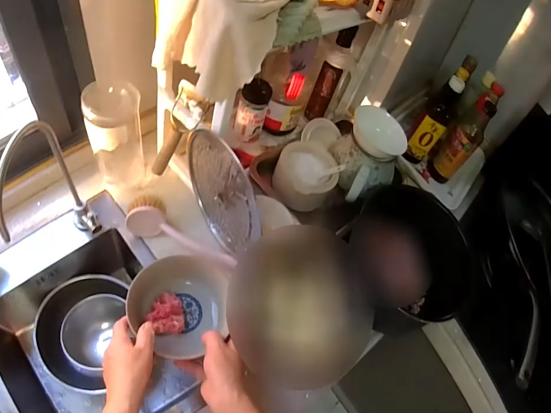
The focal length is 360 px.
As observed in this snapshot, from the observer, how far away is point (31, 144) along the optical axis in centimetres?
54.5

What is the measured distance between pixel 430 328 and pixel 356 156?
35.5 cm

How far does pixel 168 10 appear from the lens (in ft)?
1.248

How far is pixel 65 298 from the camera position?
57.6cm

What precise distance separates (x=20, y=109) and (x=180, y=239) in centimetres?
53.5

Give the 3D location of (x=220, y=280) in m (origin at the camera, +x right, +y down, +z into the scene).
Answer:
(-0.079, 0.109, 0.519)

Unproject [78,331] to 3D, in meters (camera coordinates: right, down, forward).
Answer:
(-0.366, 0.239, 0.578)

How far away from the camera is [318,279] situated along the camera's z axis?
576mm

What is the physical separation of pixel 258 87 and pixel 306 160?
6.12 inches

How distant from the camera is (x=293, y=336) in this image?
0.517 meters

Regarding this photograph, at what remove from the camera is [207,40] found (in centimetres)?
37.1

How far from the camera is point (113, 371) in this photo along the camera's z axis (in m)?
0.354

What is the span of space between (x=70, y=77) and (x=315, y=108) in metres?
0.494

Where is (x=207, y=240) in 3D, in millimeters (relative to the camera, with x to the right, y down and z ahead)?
(-115, 58, 599)

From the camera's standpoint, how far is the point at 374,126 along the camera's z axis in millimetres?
626

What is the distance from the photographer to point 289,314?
1.746 feet
